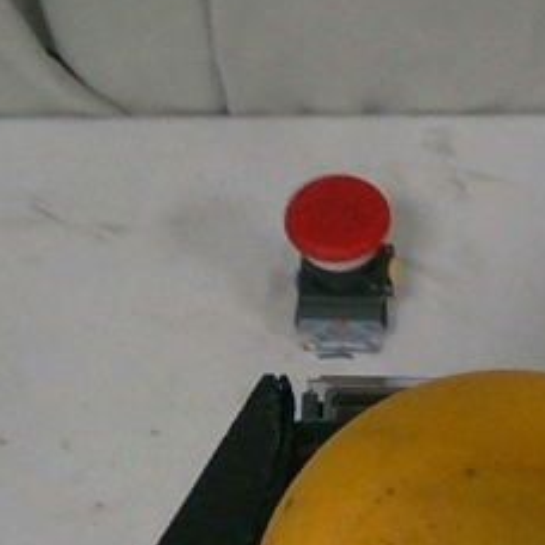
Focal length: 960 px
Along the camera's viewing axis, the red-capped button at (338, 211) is 34.7 centimetres out.
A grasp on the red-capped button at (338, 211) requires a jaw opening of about 3.8 centimetres.
